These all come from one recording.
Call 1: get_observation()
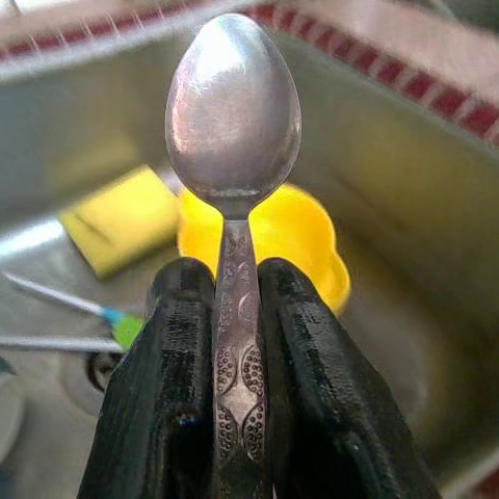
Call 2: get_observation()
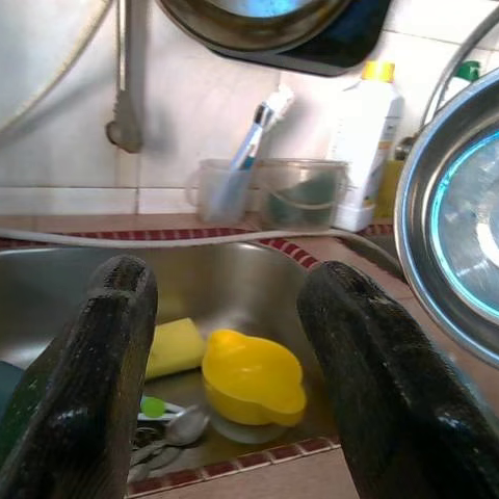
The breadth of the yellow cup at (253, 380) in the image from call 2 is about 105 mm.
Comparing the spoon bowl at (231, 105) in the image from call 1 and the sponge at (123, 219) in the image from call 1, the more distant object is the sponge.
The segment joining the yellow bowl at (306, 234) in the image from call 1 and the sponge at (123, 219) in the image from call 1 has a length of 146 mm.
